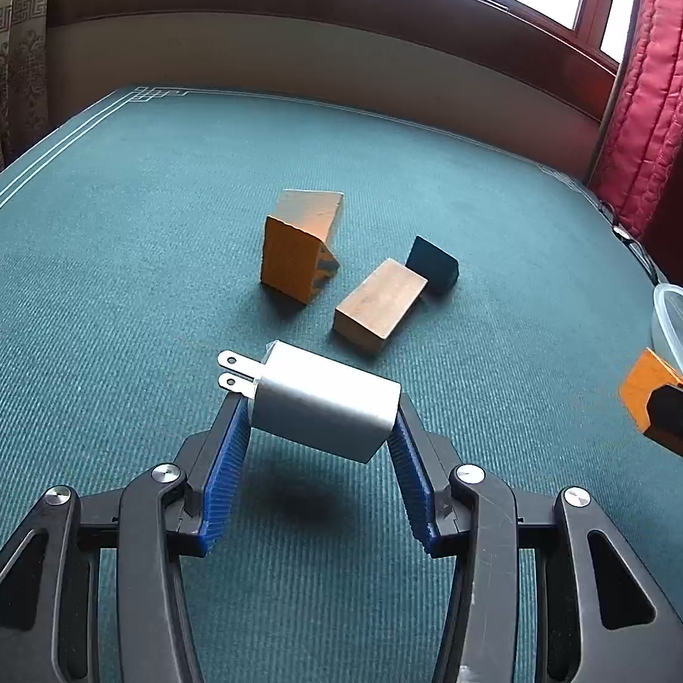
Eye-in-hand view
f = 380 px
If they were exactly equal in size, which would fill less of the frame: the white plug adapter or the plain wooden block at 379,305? the plain wooden block
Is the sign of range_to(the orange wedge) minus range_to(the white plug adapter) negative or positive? positive
